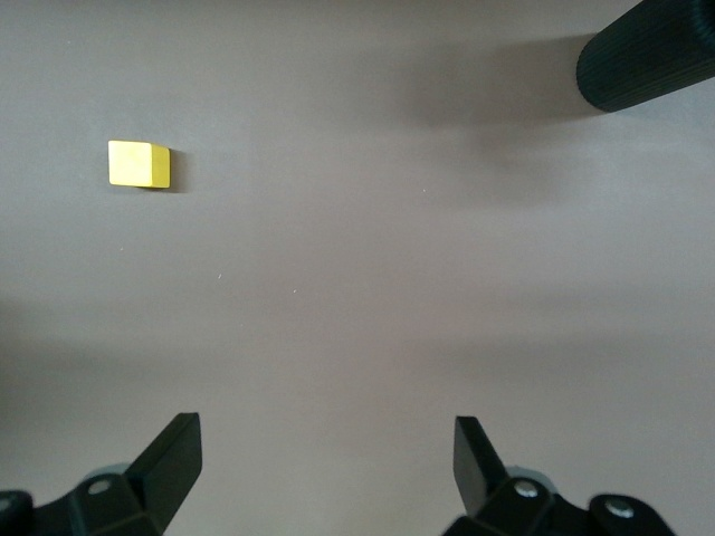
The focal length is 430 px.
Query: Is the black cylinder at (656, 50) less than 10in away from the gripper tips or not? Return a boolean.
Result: False
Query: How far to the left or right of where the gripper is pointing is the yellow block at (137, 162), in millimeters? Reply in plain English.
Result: With respect to the gripper tips, the lateral displacement of the yellow block at (137, 162) is 237mm to the left.
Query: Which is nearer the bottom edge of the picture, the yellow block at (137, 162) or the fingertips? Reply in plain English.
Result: The fingertips are nearer the bottom of the picture than the yellow block at (137, 162).
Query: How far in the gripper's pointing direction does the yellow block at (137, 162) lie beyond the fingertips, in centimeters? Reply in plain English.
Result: Looking down the gripper's axis, the fingertips are behind the yellow block at (137, 162) by 34.2cm.
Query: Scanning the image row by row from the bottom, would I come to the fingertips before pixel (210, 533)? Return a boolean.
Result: False.
